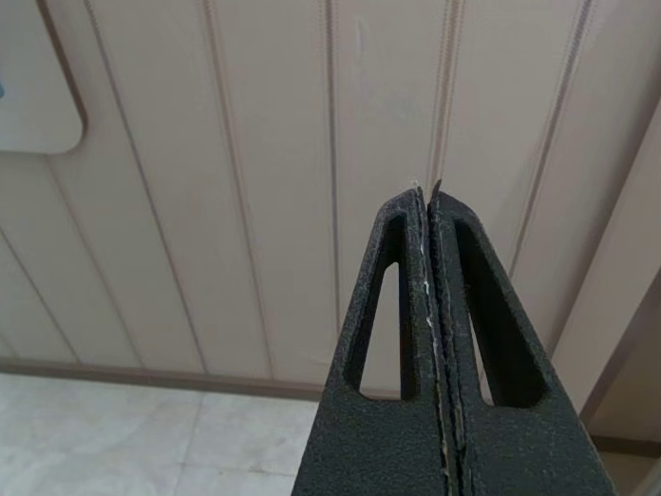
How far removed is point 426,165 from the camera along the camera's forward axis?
701mm

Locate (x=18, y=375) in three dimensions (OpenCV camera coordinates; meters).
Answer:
(-0.552, 0.226, 1.143)

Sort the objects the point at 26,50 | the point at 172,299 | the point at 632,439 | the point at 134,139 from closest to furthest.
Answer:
the point at 26,50 → the point at 134,139 → the point at 172,299 → the point at 632,439

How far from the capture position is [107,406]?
1.099m

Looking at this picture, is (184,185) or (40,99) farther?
(184,185)

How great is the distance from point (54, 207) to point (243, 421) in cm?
47.9

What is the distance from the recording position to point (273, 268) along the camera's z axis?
86.5 centimetres

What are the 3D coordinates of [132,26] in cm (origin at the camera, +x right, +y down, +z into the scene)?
(-19.3, -21.8, 61.4)

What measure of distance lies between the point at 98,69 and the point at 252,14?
183 mm

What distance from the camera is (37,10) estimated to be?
59.9cm

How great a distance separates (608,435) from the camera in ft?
3.435

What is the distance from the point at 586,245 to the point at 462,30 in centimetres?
33.5

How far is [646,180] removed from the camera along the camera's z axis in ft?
1.898

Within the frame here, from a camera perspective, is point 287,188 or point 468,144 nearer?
point 468,144

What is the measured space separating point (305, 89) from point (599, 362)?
428 mm

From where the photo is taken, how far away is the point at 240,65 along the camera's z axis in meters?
0.633

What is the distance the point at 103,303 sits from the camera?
0.967m

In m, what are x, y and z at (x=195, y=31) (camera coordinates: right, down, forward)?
(-0.131, -0.212, 0.611)

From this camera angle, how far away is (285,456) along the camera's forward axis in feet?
3.407

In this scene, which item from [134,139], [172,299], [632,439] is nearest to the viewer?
[134,139]

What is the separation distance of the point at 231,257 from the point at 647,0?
0.580 metres

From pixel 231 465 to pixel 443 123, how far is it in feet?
2.215

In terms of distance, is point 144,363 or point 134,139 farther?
point 144,363
